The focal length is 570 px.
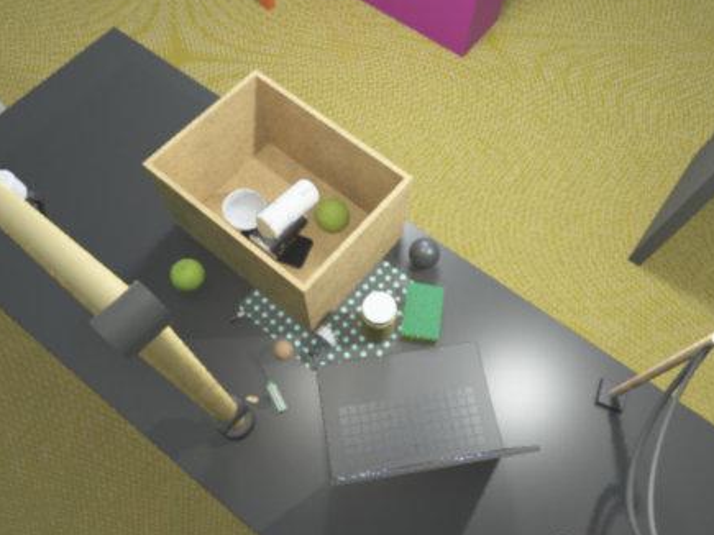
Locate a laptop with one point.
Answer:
(407, 414)

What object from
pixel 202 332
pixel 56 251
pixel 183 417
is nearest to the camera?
pixel 56 251

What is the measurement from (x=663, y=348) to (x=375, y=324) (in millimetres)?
1277

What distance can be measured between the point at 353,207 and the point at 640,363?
1.169m

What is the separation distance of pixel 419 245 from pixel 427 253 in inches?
0.97

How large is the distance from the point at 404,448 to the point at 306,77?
1717 mm

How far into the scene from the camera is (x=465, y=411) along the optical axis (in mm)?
1082

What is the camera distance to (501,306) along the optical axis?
119.1 centimetres

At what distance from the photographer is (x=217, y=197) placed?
1293 millimetres

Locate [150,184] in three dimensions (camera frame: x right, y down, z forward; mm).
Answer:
(-470, -188, 1311)

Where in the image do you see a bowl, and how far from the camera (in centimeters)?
(243, 209), 125.9 centimeters

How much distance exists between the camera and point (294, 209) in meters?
1.114

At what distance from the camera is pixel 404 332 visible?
112.8 centimetres

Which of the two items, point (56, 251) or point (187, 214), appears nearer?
point (56, 251)

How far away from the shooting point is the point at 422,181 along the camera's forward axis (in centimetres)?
212.8

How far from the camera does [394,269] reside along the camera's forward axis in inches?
48.17

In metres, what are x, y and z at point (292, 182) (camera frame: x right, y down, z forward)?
(-0.146, -0.192, 1.312)

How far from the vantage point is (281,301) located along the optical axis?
1.129 m

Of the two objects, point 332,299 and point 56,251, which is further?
point 332,299

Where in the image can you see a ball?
[424,253]

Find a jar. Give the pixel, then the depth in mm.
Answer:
(378, 317), 1046 mm
